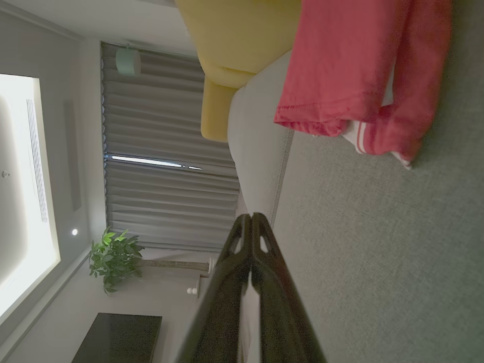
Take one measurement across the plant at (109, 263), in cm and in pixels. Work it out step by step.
Actual size ≈ 73.6 cm
Edges: (95, 277), (136, 240)
Apparent size = √((136 - 95)² + (277 - 240)²) = 55 px
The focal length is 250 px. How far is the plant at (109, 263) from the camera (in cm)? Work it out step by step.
Depth = focal length · actual size / apparent size = 250 · 73.6 / 55 = 334.5 cm
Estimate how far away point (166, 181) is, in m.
3.756
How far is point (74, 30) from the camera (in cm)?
257.7
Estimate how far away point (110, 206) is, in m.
3.816
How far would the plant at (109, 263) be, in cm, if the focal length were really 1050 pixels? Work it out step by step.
Depth = focal length · actual size / apparent size = 1050 · 73.6 / 55 = 1405.1 cm
